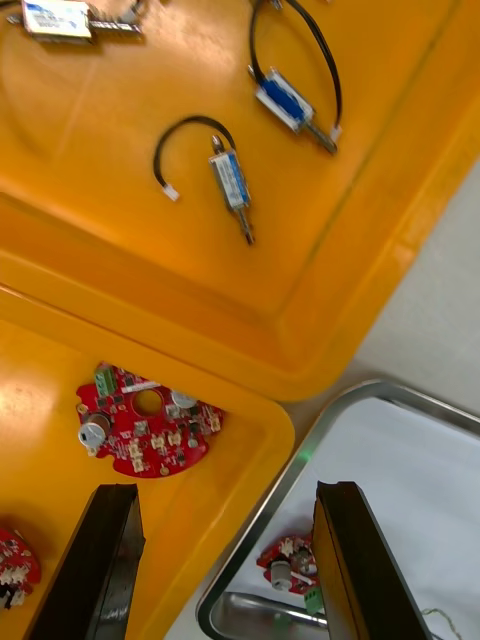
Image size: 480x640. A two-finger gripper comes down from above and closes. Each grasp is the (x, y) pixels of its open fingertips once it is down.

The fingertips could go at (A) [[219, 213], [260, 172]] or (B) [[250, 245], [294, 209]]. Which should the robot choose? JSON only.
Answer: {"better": "A", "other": "blocked"}

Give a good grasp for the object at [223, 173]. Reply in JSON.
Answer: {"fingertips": [[208, 211], [267, 187]]}

